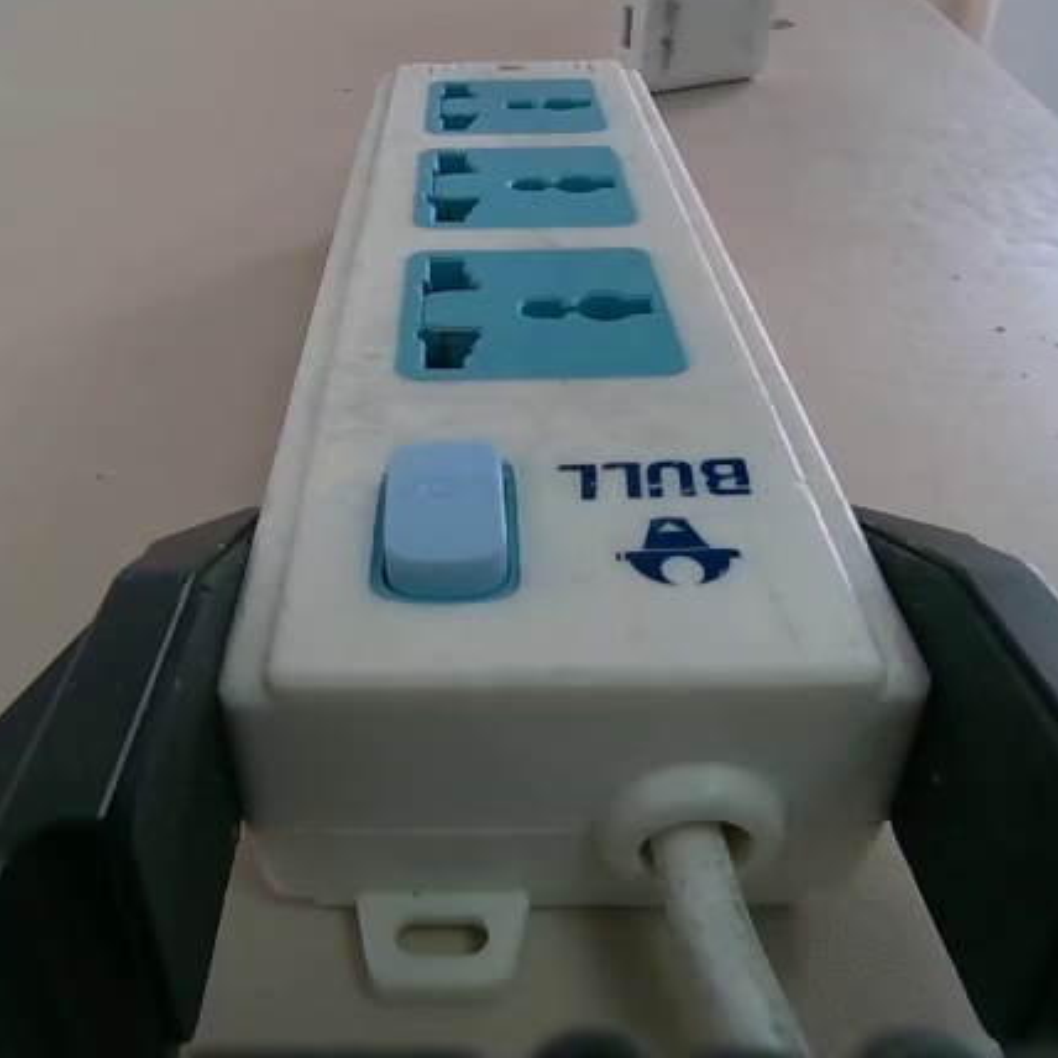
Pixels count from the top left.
Query: Let's figure out how wide the blue switch is. Roughly is fine. Spell it out.
Result: Eleven millimetres.
Query: Need depth of the power strip from the camera. Roughly is fine. Spell it out.
Result: Eighty millimetres.
Query: What's the minimum gripper opening that fits around the power strip? Roughly is fine. Spell it out.
Result: Fifty-nine millimetres.
Query: the blue switch or the charger located at column 703, row 1 nearer to camera
Result: The blue switch.
